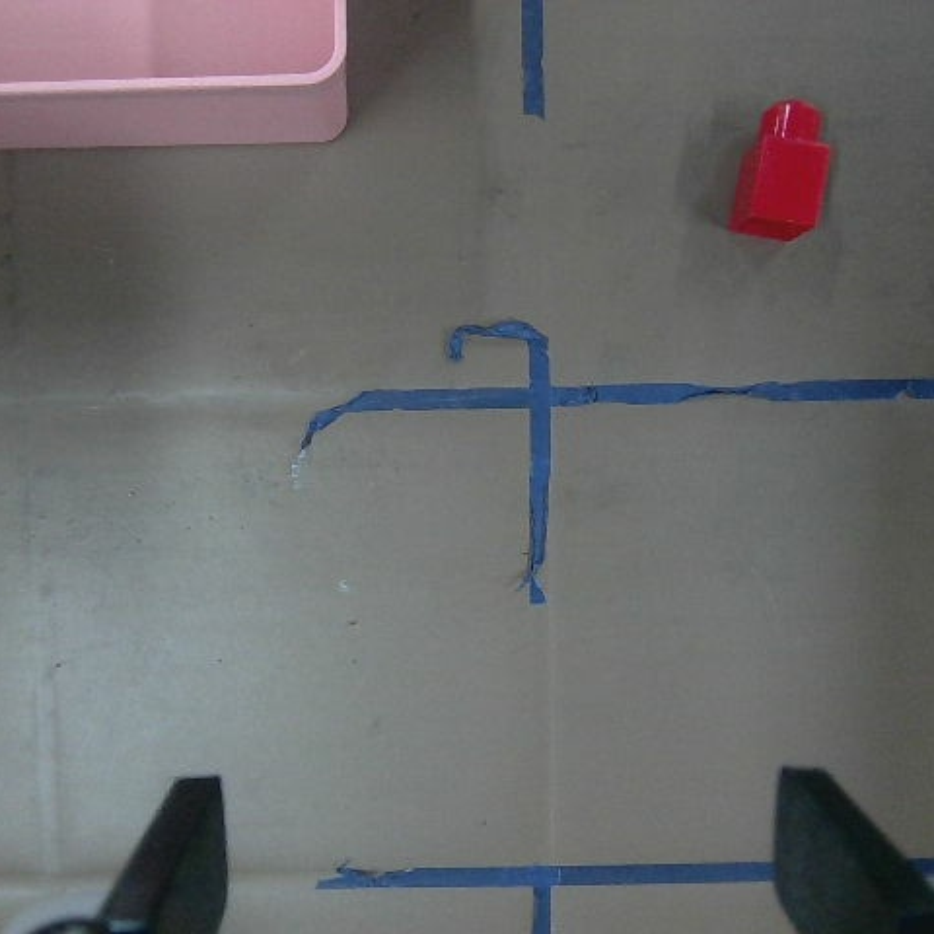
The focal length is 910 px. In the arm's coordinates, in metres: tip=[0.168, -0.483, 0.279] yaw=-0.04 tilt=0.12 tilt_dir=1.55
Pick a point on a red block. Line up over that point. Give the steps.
Red block: at (781, 189)
Spot straight below the gripper: (457, 590)
Offset right in the image ≈ 0.149 m
Offset up in the image ≈ 0.182 m
Image right, in the arm's axes = (cos(yaw), sin(yaw)) = (cos(-0.04), sin(-0.04)) = (0.999, -0.040)
Image up, in the arm's axes = (-sin(yaw), cos(yaw)) = (0.040, 0.999)
Move = offset right · image right + offset up · image up = 0.149 · (0.999, -0.040) + 0.182 · (0.040, 0.999) = (0.156, 0.176) m
Goal = tip + move = (0.168, -0.483) + (0.156, 0.176) = (0.324, -0.307) m
Length of the move = √(0.156² + 0.176²) = 0.235 m
Lined up already (within 0.02 m)? 0.235 ≥ 0.02, so no
